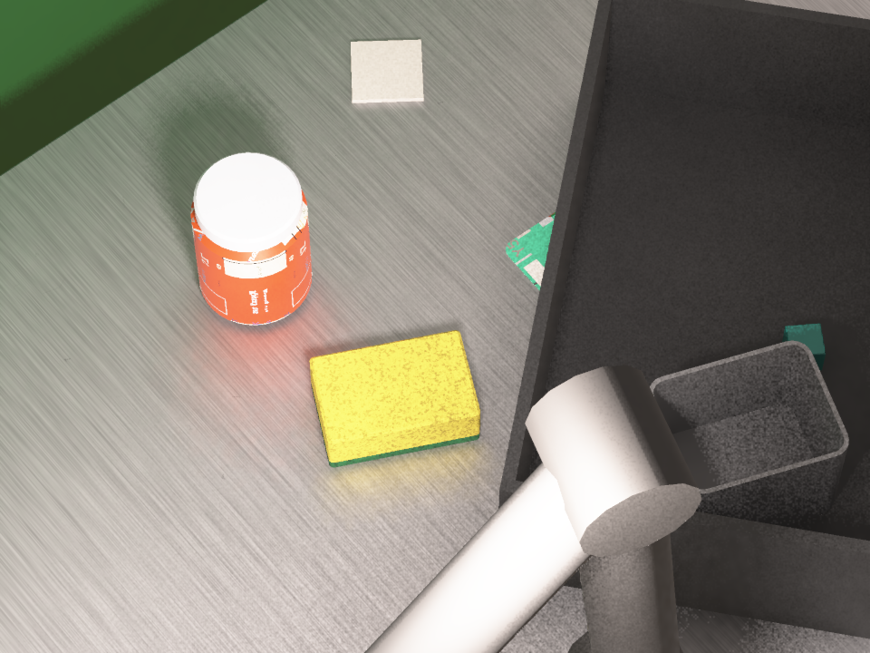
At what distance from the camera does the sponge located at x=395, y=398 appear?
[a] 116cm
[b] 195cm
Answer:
b
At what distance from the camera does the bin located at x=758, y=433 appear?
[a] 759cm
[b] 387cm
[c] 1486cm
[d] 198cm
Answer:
d
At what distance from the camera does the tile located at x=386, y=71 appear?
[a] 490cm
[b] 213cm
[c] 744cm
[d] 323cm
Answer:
b
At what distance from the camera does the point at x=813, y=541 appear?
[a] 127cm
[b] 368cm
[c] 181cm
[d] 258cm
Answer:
c
